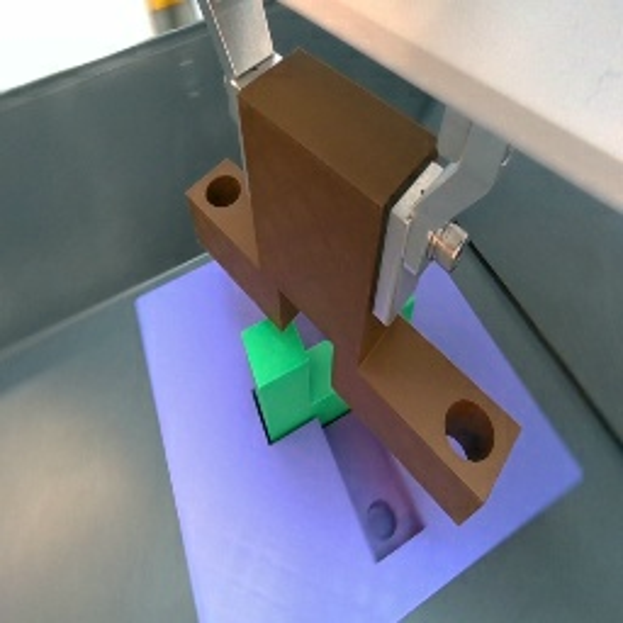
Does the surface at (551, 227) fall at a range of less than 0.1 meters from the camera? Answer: No.
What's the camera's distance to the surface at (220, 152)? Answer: About 355 millimeters.
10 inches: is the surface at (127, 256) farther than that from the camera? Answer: Yes.
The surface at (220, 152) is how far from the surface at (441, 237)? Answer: About 293 millimeters.
